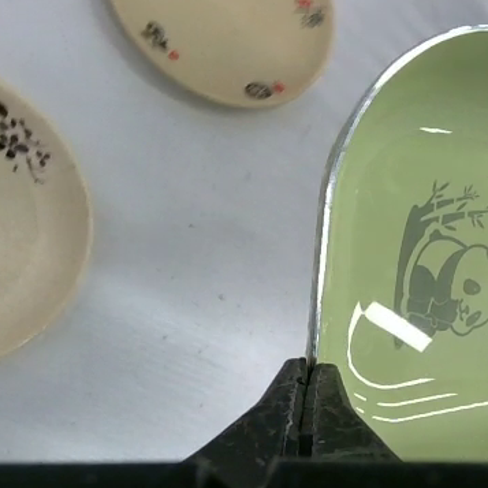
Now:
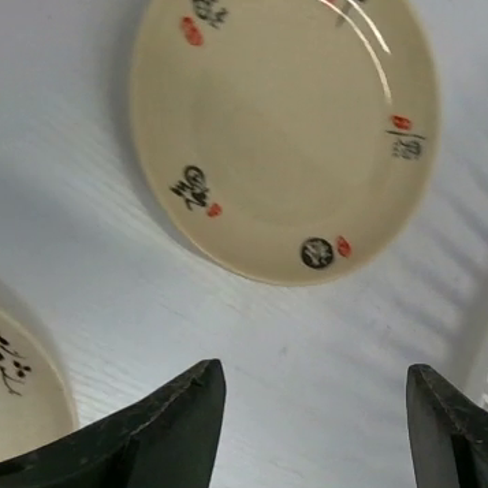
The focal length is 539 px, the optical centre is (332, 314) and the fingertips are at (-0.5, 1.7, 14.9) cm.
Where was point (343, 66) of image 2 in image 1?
out of view
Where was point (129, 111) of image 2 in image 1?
out of view
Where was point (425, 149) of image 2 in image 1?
[324, 18]
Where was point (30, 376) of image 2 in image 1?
[50, 164]
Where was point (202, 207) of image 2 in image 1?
[164, 51]
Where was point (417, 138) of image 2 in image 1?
[317, 11]
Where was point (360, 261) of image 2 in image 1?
[291, 94]
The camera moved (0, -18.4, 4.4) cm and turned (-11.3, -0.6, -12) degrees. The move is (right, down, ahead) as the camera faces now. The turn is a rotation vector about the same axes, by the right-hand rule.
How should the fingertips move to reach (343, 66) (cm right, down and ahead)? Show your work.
In image 1: out of view, so can't triangulate
Depth by eye ≈ 25.6 cm
Right of the camera = (x - centre x) · depth / focal length = (343 - 332) · 25.6 / 539 = 0.5 cm
Down from the camera = (y - centre y) · depth / focal length = (66 - 314) · 25.6 / 539 = -11.8 cm
Offset = (right, down, depth) - fingertips = (0.5, -11.8, 25.6) - (-0.5, 1.7, 14.9) = (1.0, -13.5, 10.7) cm
Between the fingers? no
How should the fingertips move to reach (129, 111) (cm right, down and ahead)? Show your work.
In image 1: out of view, so can't triangulate
Depth by eye ≈ 20.4 cm
Right of the camera ≈ -7.8 cm
Down from the camera ≈ -7.8 cm
Offset = (right, down, depth) - fingertips = (-7.8, -7.8, 20.4) - (-0.5, 1.7, 14.9) = (-7.3, -9.5, 5.5) cm
Between the fingers? no
